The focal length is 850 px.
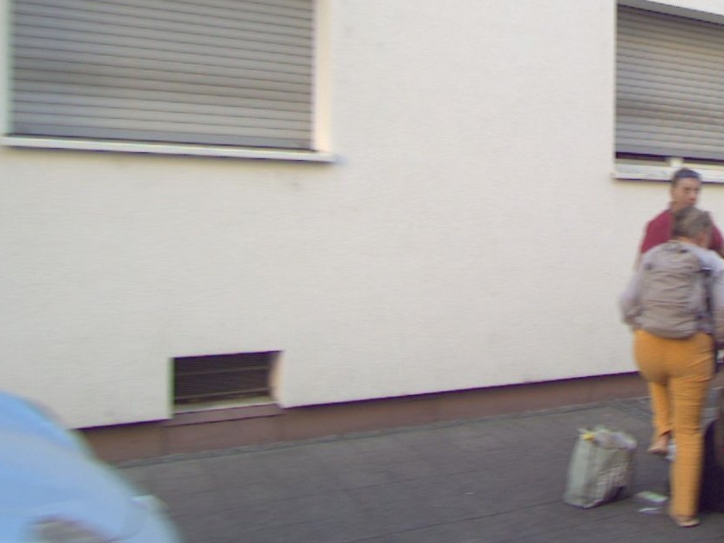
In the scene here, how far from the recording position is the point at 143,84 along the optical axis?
5.43 meters

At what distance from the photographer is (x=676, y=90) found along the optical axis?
6.83m

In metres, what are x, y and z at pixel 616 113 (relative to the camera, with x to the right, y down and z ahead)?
(2.08, -1.25, 6.66)

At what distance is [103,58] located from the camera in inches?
211

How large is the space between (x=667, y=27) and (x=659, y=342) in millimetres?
3802

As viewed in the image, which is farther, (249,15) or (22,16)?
(249,15)

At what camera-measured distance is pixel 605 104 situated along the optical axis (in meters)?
6.26

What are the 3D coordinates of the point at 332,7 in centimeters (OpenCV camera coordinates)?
(-17, -162, 550)

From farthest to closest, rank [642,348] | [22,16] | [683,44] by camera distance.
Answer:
[683,44], [22,16], [642,348]

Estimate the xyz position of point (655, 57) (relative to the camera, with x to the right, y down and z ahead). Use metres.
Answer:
(2.46, -1.74, 6.75)

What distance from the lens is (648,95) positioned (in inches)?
263

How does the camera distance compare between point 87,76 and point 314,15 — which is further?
point 314,15

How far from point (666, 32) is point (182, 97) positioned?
13.1 ft

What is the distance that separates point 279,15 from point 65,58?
1276 mm

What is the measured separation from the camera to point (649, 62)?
672 centimetres

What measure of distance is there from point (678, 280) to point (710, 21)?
4.09 m

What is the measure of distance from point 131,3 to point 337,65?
4.06 feet

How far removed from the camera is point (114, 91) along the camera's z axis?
5.40m

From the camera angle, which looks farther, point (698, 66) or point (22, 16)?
point (698, 66)

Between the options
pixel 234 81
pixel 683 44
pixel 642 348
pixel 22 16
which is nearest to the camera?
pixel 642 348

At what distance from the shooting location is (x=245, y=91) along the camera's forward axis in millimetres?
5657

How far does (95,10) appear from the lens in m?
5.33

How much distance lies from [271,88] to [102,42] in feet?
3.27
